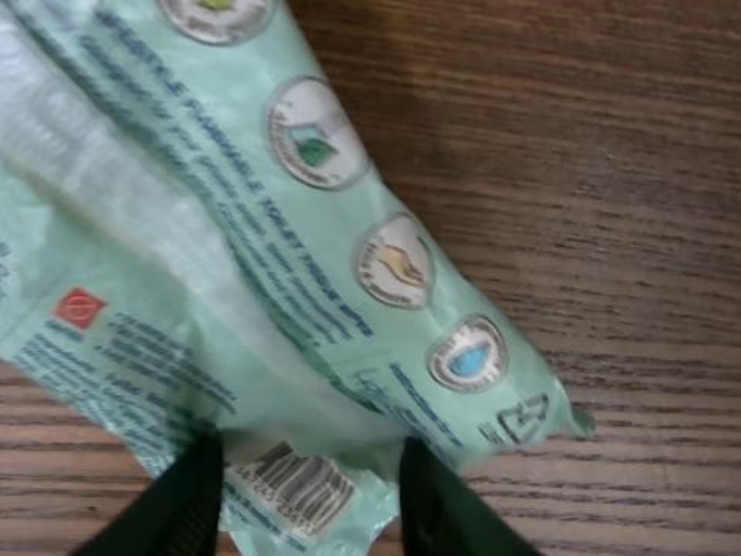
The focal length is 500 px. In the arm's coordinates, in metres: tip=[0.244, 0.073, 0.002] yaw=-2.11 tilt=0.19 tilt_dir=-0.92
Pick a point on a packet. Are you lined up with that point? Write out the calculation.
Packet: at (104, 190)
Going straight down, the gripper lands at: (309, 460)
Offset right in the image ≈ -0.032 m
Offset up in the image ≈ 0.051 m
Image right, in the arm's axes = (cos(yaw), sin(yaw)) = (cos(-2.11), sin(-2.11)) = (-0.513, -0.858)
Image up, in the arm's axes = (-sin(yaw), cos(yaw)) = (0.858, -0.513)
Move = offset right · image right + offset up · image up = -0.032 · (-0.513, -0.858) + 0.051 · (0.858, -0.513) = (0.060, 0.001) m
Goal = tip + move = (0.244, 0.073) + (0.060, 0.001) = (0.304, 0.074) m
Length of the move = √(0.060² + 0.001²) = 0.060 m
Lined up (within 0.02 m)? 0.060 ≥ 0.02, so no
